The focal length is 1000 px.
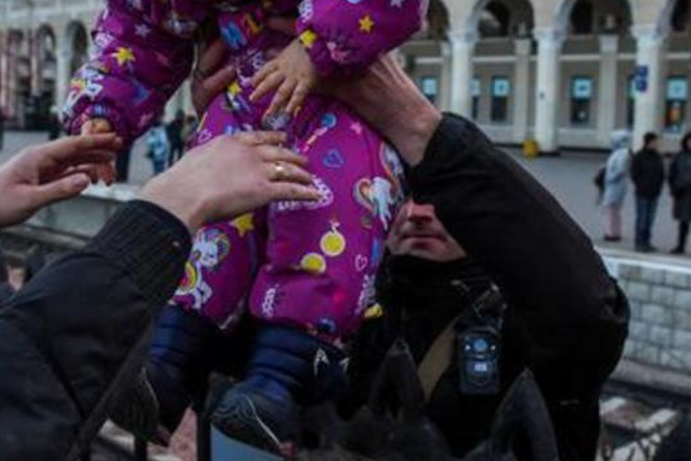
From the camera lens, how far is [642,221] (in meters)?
14.9

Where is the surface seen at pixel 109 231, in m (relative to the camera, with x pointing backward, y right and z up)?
(-1.40, -0.33, 0.00)

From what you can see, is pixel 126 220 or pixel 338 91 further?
pixel 338 91

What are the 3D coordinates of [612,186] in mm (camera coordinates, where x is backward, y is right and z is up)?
(-15151, 4039, 672)

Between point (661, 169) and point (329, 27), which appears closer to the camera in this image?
point (329, 27)

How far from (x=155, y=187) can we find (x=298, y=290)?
423 mm

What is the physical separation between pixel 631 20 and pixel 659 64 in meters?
3.61

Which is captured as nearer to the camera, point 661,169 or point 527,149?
point 661,169

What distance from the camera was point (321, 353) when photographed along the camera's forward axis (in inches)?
73.5

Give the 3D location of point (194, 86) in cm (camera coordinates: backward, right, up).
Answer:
(-206, -31, 30)

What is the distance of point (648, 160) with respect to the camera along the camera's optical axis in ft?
48.7

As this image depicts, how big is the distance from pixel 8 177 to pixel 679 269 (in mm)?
10572

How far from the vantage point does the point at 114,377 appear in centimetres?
131

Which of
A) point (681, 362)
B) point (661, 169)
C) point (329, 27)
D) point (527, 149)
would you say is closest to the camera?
point (329, 27)

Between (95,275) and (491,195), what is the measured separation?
68 cm

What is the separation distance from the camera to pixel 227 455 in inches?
84.3

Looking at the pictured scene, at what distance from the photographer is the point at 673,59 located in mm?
35507

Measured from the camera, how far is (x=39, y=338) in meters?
1.26

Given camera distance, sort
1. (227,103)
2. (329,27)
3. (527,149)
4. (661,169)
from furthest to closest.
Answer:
(527,149)
(661,169)
(227,103)
(329,27)

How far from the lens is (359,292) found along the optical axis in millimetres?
1875

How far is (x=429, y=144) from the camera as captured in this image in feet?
5.71

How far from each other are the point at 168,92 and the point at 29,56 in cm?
5138

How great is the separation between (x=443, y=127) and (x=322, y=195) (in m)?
0.26
